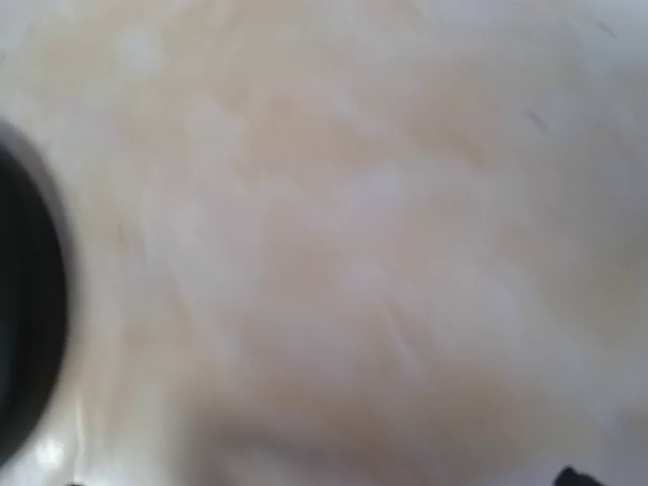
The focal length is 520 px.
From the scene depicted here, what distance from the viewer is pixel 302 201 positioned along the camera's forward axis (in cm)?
12.5

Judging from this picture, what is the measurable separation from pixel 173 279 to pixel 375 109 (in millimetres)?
66

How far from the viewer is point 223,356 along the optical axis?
0.395ft

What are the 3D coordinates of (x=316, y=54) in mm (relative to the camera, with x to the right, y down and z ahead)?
(-1, -50, 131)

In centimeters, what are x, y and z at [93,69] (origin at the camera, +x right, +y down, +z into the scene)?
(-6.3, -4.9, 13.3)

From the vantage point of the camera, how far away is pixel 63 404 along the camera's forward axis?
12.0 centimetres

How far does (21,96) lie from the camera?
133 millimetres

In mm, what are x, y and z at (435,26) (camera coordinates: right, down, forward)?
(31, -58, 131)

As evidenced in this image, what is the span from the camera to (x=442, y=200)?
12.4cm

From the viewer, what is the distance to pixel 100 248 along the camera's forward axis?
12.6 cm

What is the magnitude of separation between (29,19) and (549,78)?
152 mm

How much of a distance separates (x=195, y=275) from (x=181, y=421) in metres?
0.04

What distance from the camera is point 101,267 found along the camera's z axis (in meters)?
0.12

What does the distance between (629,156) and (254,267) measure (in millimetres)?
102

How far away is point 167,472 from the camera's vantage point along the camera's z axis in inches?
4.60

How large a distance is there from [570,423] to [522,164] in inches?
2.57

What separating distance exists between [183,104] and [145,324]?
0.187ft

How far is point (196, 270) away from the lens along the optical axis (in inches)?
4.87
